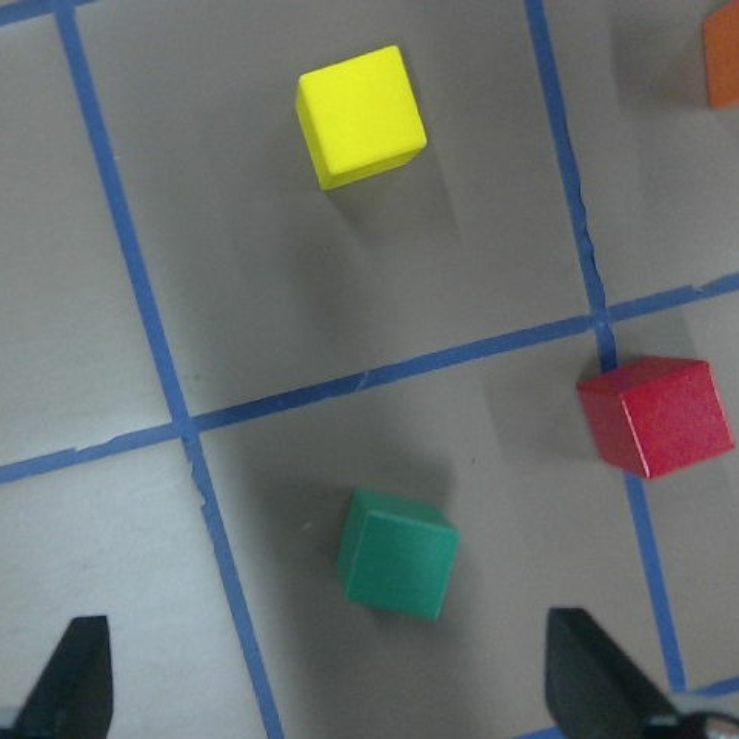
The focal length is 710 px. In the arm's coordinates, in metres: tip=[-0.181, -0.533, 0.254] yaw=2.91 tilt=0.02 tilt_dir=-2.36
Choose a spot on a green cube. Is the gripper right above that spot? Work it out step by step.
Green cube: at (397, 550)
Spot straight below the gripper: (284, 435)
Gap right in the image: about 0.055 m
Gap up in the image: about -0.051 m
Image right, in the arm's axes = (cos(yaw), sin(yaw)) = (cos(2.91), sin(2.91)) = (-0.973, 0.230)
Image up, in the arm's axes = (-sin(yaw), cos(yaw)) = (-0.230, -0.973)
Move = gap right * image right + gap up * image up = 0.055 * (-0.973, 0.230) + (-0.051) * (-0.230, -0.973) = (-0.042, 0.062) m
Goal = tip + move = (-0.181, -0.533) + (-0.042, 0.062) = (-0.223, -0.471) m
Length of the move = sqrt((-0.042)^2 + 0.062^2) = 0.075 m
Lined up (within 0.02 m)? 0.075 >= 0.02, so no
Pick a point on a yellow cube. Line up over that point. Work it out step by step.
Yellow cube: at (357, 107)
Spot straight below the gripper: (284, 435)
Gap right in the image: about 0.035 m
Gap up in the image: about 0.169 m
Image right, in the arm's axes = (cos(yaw), sin(yaw)) = (cos(2.91), sin(2.91)) = (-0.973, 0.230)
Image up, in the arm's axes = (-sin(yaw), cos(yaw)) = (-0.230, -0.973)
Move = gap right * image right + gap up * image up = 0.035 * (-0.973, 0.230) + 0.169 * (-0.230, -0.973) = (-0.073, -0.156) m
Goal = tip + move = (-0.181, -0.533) + (-0.073, -0.156) = (-0.254, -0.689) m
Length of the move = sqrt((-0.073)^2 + (-0.156)^2) = 0.172 m
Lined up before moving (within 0.02 m)? 0.172 >= 0.02, so no
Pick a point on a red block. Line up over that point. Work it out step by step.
Red block: at (655, 414)
Spot straight below the gripper: (284, 435)
Gap right in the image: about 0.185 m
Gap up in the image: about 0.016 m
Image right, in the arm's axes = (cos(yaw), sin(yaw)) = (cos(2.91), sin(2.91)) = (-0.973, 0.230)
Image up, in the arm's axes = (-sin(yaw), cos(yaw)) = (-0.230, -0.973)
Move = gap right * image right + gap up * image up = 0.185 * (-0.973, 0.230) + 0.016 * (-0.230, -0.973) = (-0.184, 0.027) m
Goal = tip + move = (-0.181, -0.533) + (-0.184, 0.027) = (-0.365, -0.506) m
Length of the move = sqrt((-0.184)^2 + 0.027^2) = 0.186 m
Lined up before moving (within 0.02 m)? 0.186 >= 0.02, so no
